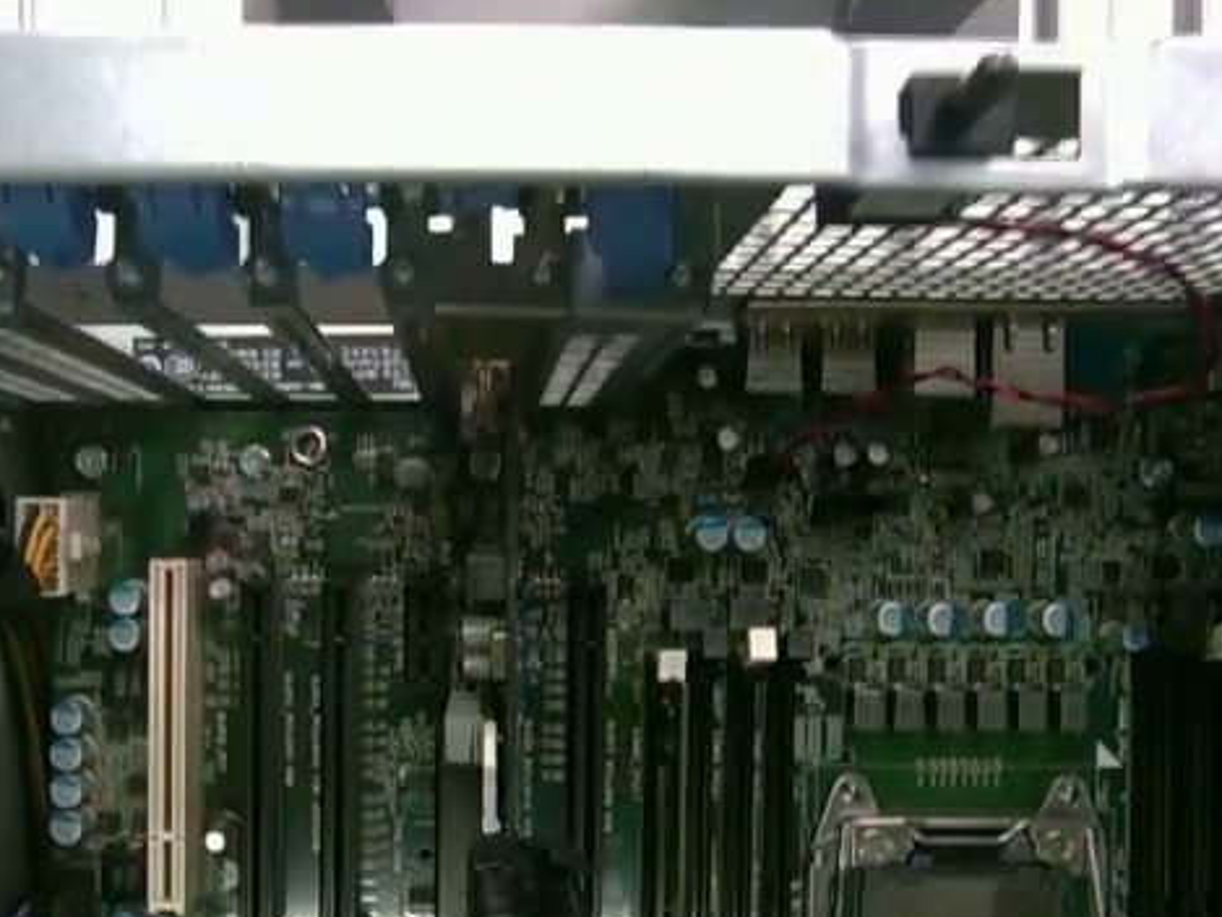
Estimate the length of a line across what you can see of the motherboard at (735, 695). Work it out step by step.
True size ≈ 27.7 cm
Opposite edges: (53, 665), (1144, 713)
Size in the image = sqrt((1144 - 53)^2 + (713 - 665)^2) = 1092 px
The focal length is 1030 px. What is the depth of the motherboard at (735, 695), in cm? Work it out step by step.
Distance from the camera = focal length * true size / size in the image = 1030 * 27.7 / 1092 = 26.1 cm
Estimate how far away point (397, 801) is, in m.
0.26
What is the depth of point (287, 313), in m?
0.16
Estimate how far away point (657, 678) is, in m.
0.24
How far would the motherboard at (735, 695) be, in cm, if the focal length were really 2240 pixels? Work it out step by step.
Distance from the camera = focal length * true size / size in the image = 2240 * 27.7 / 1092 = 56.8 cm
